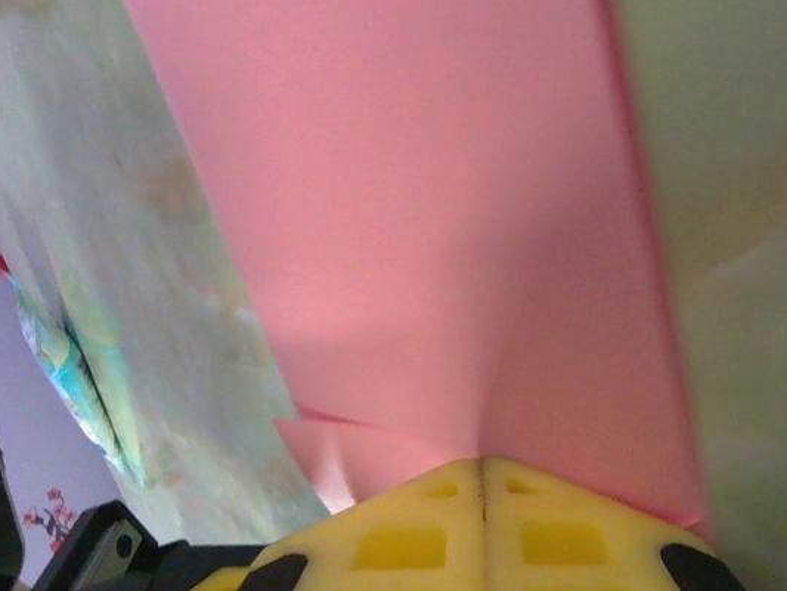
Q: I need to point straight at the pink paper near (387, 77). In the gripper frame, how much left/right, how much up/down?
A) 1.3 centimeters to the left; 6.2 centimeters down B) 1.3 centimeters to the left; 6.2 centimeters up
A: B
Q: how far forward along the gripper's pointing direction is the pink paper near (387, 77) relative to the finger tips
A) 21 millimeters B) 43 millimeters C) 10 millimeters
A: C
